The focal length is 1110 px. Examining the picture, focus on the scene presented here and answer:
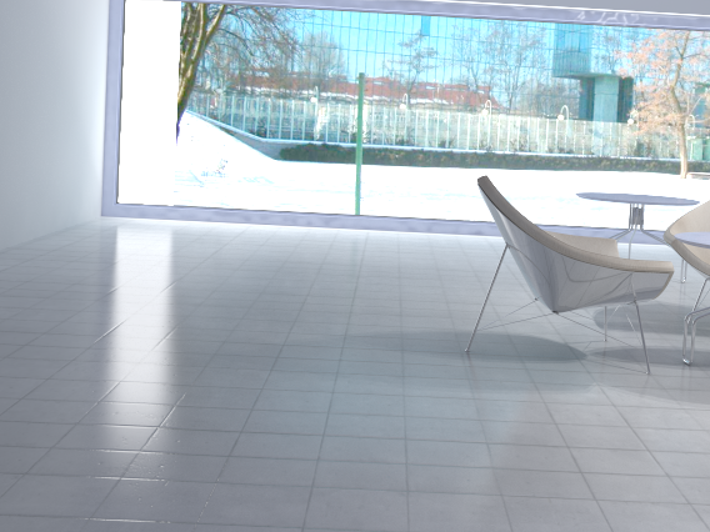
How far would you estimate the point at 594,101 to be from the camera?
11052mm

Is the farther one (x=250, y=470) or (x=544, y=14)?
(x=544, y=14)

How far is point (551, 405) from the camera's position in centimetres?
392

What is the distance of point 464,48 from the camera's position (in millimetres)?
11026

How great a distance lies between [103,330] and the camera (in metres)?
4.88

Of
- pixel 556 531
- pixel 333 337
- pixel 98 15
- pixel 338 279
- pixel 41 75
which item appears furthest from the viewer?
pixel 98 15

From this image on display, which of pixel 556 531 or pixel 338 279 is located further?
pixel 338 279

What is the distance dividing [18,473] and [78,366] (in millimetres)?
1228

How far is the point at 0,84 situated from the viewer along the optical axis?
703 cm

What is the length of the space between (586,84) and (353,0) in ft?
9.53

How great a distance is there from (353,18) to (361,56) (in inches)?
15.7

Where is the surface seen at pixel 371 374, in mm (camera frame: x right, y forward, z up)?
(67, 4277, -410)

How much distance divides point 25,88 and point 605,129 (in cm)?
595

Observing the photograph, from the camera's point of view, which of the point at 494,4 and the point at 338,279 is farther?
the point at 494,4

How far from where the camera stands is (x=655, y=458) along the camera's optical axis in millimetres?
3334

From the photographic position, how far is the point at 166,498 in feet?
9.34

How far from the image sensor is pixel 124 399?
3.77 m

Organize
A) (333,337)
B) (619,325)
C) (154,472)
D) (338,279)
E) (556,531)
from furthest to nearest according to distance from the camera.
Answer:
1. (338,279)
2. (619,325)
3. (333,337)
4. (154,472)
5. (556,531)

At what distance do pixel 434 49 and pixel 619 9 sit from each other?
235cm

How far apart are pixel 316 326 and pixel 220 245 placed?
302cm

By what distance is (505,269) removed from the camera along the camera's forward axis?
295 inches

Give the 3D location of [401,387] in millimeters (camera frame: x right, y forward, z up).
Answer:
(173, 4081, -442)

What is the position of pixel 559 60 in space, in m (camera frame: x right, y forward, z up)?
(2.07, 11.01, 2.08)
